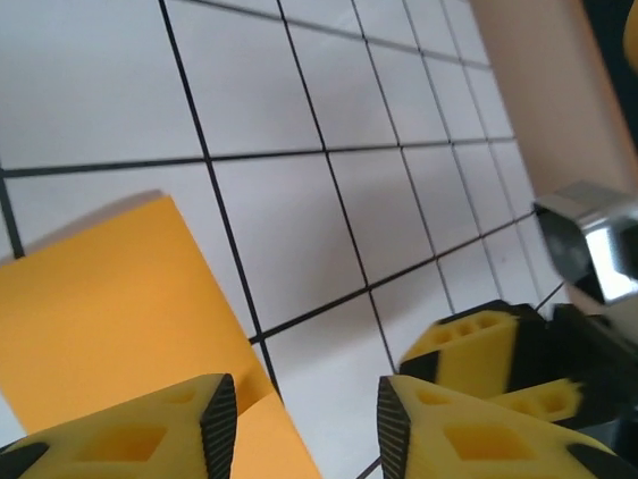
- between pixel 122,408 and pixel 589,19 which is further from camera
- pixel 589,19
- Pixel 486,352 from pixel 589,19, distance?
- 566 mm
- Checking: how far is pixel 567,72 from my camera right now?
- 610 mm
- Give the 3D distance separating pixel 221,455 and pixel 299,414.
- 173 mm
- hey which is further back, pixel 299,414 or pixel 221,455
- pixel 299,414
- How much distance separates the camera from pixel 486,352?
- 221 mm
